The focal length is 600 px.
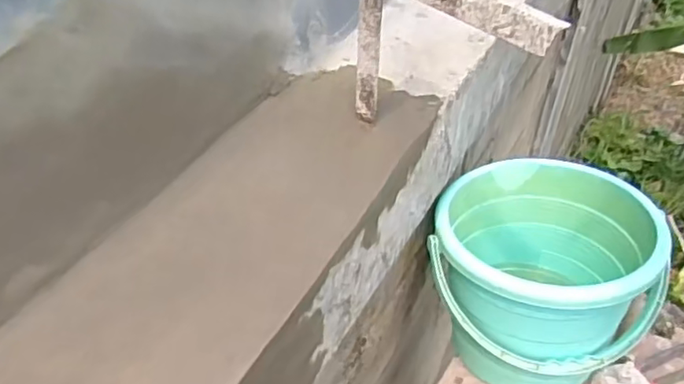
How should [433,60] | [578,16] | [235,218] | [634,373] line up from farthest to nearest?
[578,16] → [634,373] → [433,60] → [235,218]

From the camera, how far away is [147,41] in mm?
517

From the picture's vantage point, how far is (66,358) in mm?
453

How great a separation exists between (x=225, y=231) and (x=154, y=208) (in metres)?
0.074

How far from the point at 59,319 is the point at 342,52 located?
496mm

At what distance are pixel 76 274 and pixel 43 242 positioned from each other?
0.143 ft

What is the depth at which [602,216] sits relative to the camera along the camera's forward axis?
0.957 m

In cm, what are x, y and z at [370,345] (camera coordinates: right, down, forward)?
(4.1, 23.1, 89.9)

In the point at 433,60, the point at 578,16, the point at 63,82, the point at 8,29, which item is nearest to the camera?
the point at 8,29

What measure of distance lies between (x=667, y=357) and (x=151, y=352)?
86.9 centimetres

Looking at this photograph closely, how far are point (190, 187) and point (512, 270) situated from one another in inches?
27.65

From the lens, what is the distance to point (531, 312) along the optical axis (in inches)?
32.33

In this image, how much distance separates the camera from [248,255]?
549 mm

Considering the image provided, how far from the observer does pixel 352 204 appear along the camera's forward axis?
0.600m

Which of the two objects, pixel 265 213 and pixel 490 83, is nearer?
pixel 265 213

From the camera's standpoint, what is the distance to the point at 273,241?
562 millimetres

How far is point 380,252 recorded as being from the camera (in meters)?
0.698

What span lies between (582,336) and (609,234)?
7.36 inches

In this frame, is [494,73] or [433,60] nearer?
[433,60]

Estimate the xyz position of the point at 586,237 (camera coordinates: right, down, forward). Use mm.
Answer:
(389, 74, 992)

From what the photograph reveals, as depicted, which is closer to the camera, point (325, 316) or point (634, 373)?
point (325, 316)

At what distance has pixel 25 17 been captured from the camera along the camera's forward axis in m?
0.409

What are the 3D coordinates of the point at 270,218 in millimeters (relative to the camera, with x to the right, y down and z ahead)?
(-71, 26, 582)
